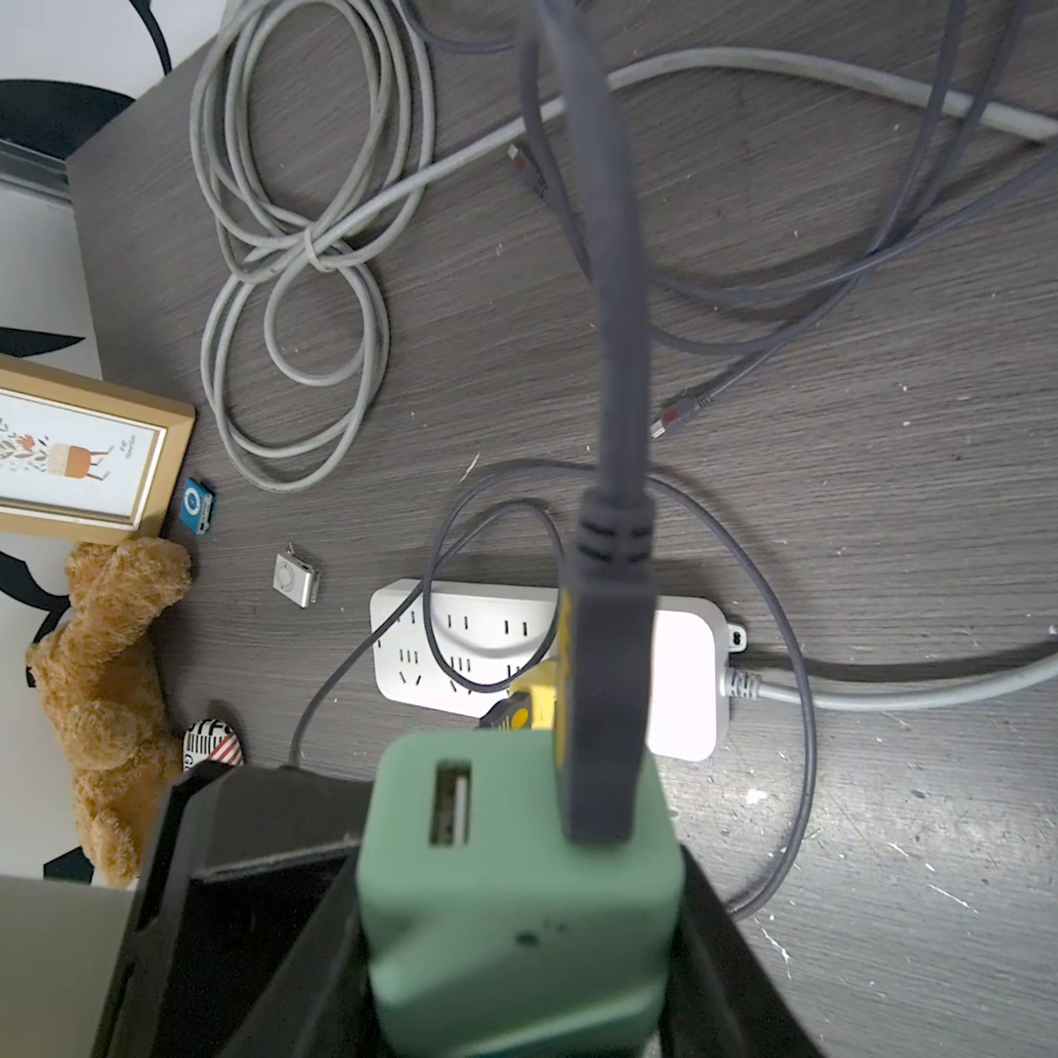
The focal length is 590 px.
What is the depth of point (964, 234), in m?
0.24
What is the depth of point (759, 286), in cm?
27.8
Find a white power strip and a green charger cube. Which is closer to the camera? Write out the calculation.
White power strip: at (488, 619), depth ≈ 35.4 cm
Green charger cube: at (517, 927), depth ≈ 7.0 cm
Compare the depths: 7.0 < 35.4
Closer to the camera: green charger cube
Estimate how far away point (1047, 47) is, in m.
0.22
